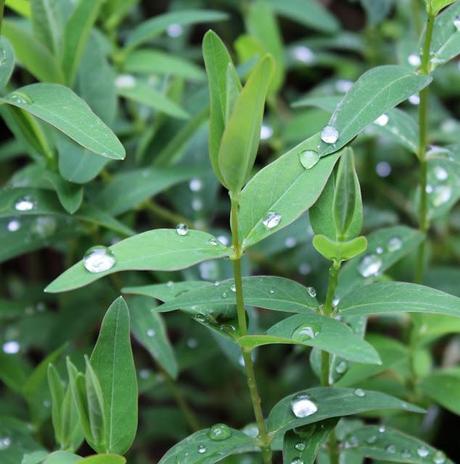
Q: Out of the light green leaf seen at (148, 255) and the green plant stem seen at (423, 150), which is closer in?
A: the light green leaf
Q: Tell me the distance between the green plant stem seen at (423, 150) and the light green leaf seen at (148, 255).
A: 9.7 centimetres
